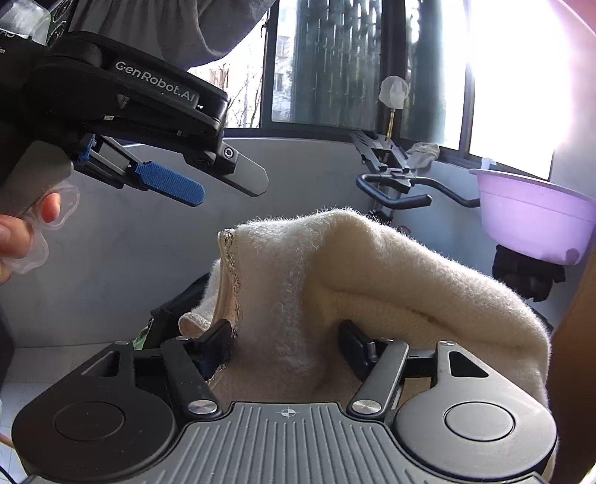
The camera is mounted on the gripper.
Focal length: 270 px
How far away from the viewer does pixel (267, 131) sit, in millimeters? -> It's 1178 mm away.
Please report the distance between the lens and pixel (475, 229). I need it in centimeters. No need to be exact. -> I'd estimate 98 cm.
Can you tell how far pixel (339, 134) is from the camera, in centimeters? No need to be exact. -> It's about 131 cm away.
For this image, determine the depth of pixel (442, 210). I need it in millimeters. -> Roughly 1110 mm.
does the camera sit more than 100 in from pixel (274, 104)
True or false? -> False.
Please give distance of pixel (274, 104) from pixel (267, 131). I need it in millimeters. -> The distance is about 147 mm.
